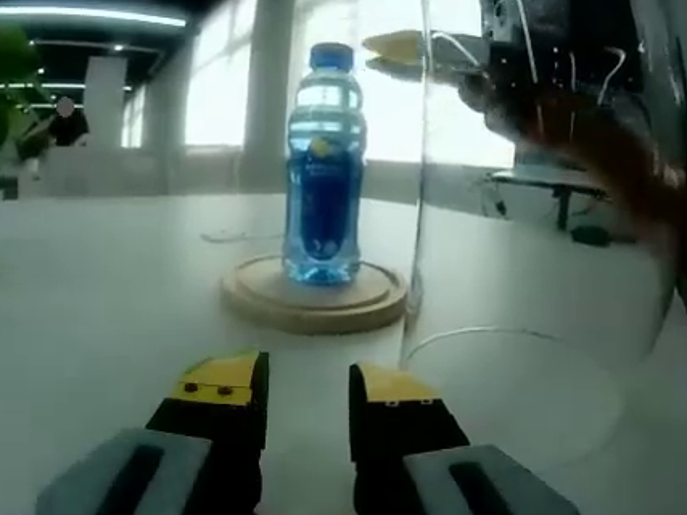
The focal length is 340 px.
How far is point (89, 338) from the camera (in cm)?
17.8
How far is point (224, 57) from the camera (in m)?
3.184
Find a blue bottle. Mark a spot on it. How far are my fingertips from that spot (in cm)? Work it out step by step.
Where the fingertips would meet: at (315, 342), depth ≈ 12.4 cm
Blue bottle: at (325, 119), depth ≈ 26.5 cm
Forward = object depth - fingertip depth = 26.5 - 12.4 = 14.1 cm
Right of the fingertips ≈ 0.5 cm
Down from the fingertips ≈ -12.3 cm
Total distance = √(forward² + right² + down²) = √(14.1² + 0.5² + (-12.3)²) = 18.7 cm
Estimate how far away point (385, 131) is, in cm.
176.0
